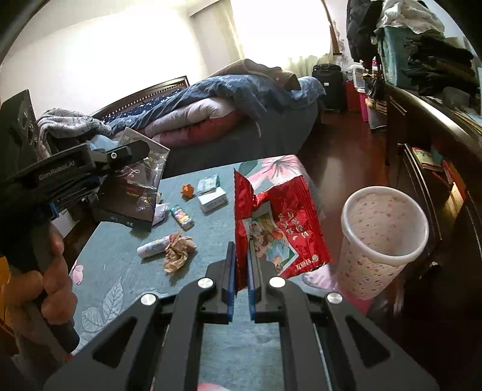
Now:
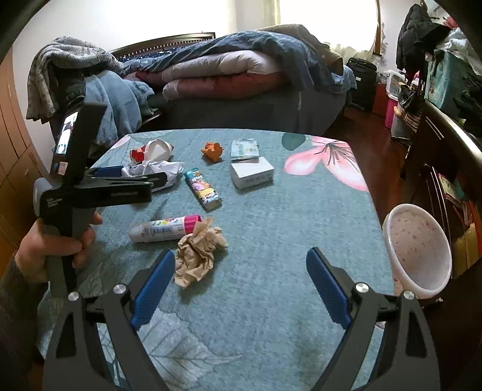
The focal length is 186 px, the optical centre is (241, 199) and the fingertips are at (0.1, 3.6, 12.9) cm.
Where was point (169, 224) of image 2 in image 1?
[160, 241]
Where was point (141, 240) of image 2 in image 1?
[146, 256]
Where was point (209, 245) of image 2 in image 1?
[182, 246]
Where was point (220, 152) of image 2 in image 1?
[192, 190]
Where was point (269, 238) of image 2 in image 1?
[224, 238]
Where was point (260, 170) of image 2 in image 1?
[216, 196]
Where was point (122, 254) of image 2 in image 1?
[135, 267]
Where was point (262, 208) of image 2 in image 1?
[219, 221]
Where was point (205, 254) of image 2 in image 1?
[180, 252]
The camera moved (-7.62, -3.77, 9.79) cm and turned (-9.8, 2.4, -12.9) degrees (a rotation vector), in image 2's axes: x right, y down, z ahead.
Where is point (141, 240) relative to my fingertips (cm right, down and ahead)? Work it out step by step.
Match in image 1: (146, 256)
Lens distortion: significant, but it mostly cancels in the depth
Without the rotation = (146, 256) rotated by (9.8, -2.4, 12.9) degrees = (132, 201)
Shift in y = 201 - 240 = -39 px
Pixels from centre = 201 - 199 = 2 px
Depth = (focal length * move down - pixels from centre * move ahead) / shift = (186 * (-3.77) - 2 * 9.79) / (-39) = (-701.22 - 19.58) / (-39) = -720.8 / (-39) = 18.5 cm
Right of the camera: about -11.4 cm
Down from the camera: about 4.7 cm
From the fingertips = (right, down, depth) - fingertips = (-11.4, 4.7, 18.5) - (0.1, 3.6, 12.9) = (-11.5, 1.1, 5.6) cm
Between the fingers? no
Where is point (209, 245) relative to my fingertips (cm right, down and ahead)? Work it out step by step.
Match in image 1: (182, 246)
Lens distortion: small
Without the rotation = (182, 246) rotated by (9.8, -2.4, 12.9) degrees = (169, 199)
Shift in y = 199 - 245 = -46 px
Pixels from centre = 199 - 199 = 0 px
Depth = (focal length * move down - pixels from centre * move ahead) / shift = (186 * (-3.77) - 0 * 9.79) / (-46) = (-701.22 - 0) / (-46) = -701.22 / (-46) = 15.2 cm
Right of the camera: about -2.8 cm
Down from the camera: about 3.9 cm
From the fingertips = (right, down, depth) - fingertips = (-2.8, 3.9, 15.2) - (0.1, 3.6, 12.9) = (-2.9, 0.3, 2.3) cm
Between the fingers? no
